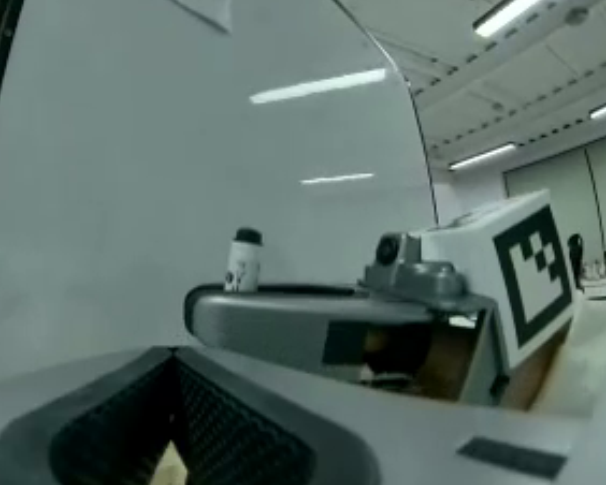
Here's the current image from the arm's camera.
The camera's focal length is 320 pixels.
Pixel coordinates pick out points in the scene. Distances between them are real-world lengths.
Input: Point (x=50, y=329) from point (x=20, y=28), distance? Reply in plain English.
Output: I get 22.0cm.
Input: Which is further into the scene, point (x=50, y=329) or point (x=385, y=16)? Reply in plain English.
Output: Point (x=385, y=16), by depth.
Input: How far is point (x=59, y=417) from me, looking through this camera? Reply in plain English.
Output: It's 5.3cm away.
Input: What is the depth value of point (x=398, y=28)? Reply in plain English.
Output: 241.6cm.
Input: How far into the scene is point (x=20, y=28), counting from the camera? Reply in plain English.
Output: 13.7cm.
Input: Find out if point (x=329, y=406) is farther than 3cm from the camera
(yes/no)
Output: yes
Input: Camera-to-point (x=130, y=121) range? Reply in plain English.
Output: Somewhere near 21.8cm.
Input: Estimate the real-world distance between point (x=329, y=406) and point (x=385, y=16). Reply in plain English.
Output: Just about 285.2cm.
